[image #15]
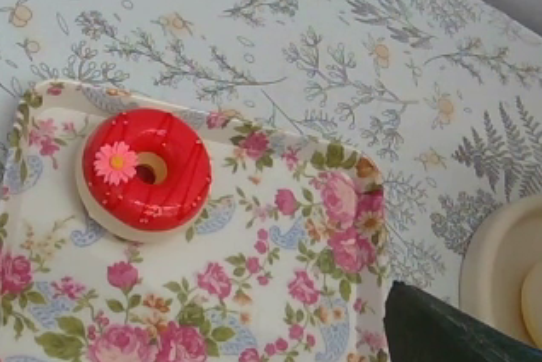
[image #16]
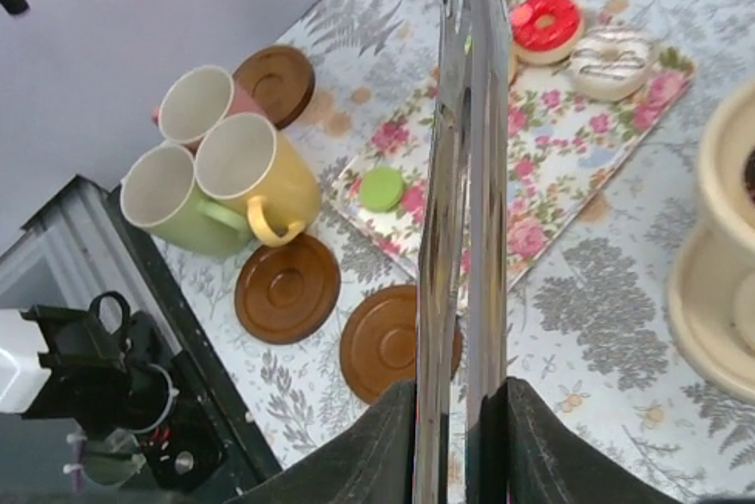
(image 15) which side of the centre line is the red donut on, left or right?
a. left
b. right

a.

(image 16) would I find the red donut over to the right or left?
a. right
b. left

a.

